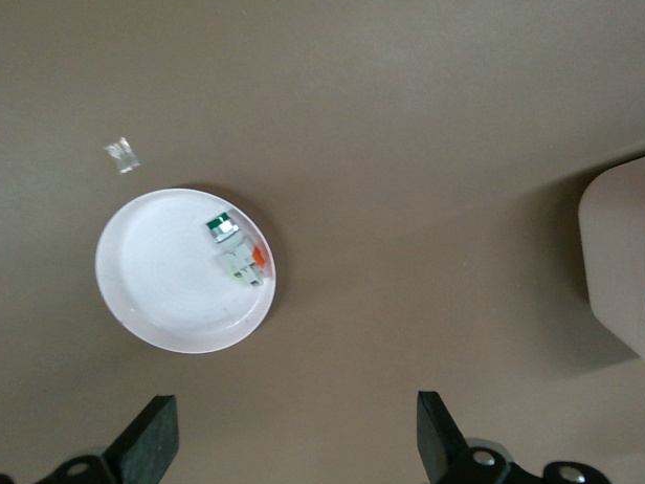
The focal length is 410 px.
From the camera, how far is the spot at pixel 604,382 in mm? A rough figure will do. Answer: 509
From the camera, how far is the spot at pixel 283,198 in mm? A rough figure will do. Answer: 426
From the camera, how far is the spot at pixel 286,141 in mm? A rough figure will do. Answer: 410
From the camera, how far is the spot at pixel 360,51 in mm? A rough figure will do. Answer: 389
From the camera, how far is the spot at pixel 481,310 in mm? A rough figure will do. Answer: 472
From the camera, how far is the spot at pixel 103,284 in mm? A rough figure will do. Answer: 425
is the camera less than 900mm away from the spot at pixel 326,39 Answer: Yes
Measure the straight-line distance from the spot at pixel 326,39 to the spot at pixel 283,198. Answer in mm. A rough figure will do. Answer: 158
